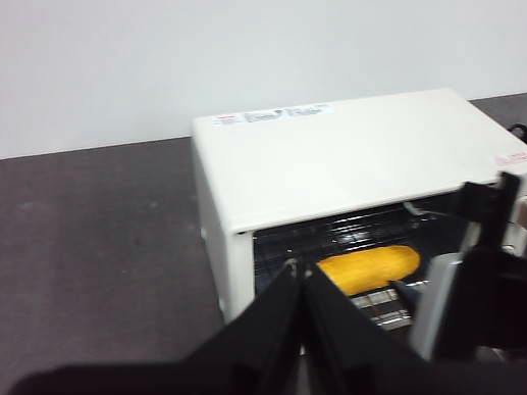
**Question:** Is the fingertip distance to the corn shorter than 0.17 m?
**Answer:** No.

